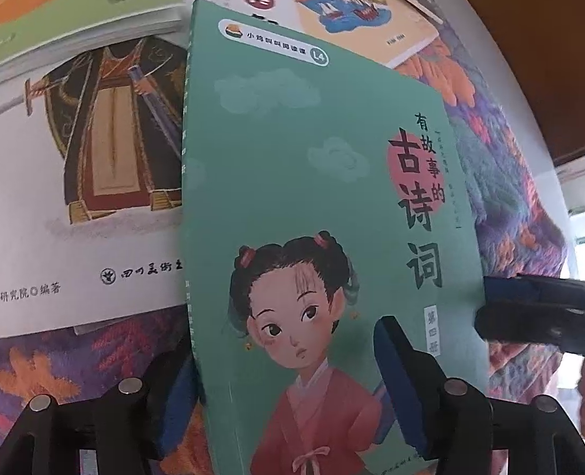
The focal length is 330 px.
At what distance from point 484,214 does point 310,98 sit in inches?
5.92

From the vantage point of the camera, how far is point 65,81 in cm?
8.7

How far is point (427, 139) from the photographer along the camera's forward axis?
0.176m

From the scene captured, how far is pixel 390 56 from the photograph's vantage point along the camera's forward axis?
18.2cm

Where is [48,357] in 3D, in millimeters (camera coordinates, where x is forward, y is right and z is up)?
(85, -84, -41)

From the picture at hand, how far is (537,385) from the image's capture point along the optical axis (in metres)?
0.207

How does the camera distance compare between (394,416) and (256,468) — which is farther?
(394,416)

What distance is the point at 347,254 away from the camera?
131mm

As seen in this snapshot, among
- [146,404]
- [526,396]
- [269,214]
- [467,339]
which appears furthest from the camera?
[526,396]

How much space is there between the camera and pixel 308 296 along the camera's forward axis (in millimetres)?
118

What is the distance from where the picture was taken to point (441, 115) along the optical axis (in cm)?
19.3

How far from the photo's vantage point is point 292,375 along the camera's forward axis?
10.8 centimetres

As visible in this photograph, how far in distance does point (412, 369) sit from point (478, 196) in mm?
164

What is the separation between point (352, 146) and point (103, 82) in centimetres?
10.8

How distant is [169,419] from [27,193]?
80 mm

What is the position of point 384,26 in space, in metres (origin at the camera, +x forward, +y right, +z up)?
(0.191, 0.065, 0.149)

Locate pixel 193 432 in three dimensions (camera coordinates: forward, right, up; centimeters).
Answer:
(10.2, -3.6, -7.2)

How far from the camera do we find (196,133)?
0.340 ft

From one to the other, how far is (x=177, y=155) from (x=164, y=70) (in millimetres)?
36

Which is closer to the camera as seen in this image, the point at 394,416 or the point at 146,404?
the point at 146,404

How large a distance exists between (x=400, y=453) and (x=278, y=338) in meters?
0.093

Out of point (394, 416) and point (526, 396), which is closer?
point (394, 416)

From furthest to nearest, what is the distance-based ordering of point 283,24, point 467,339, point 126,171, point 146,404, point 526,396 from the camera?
1. point 526,396
2. point 467,339
3. point 283,24
4. point 126,171
5. point 146,404
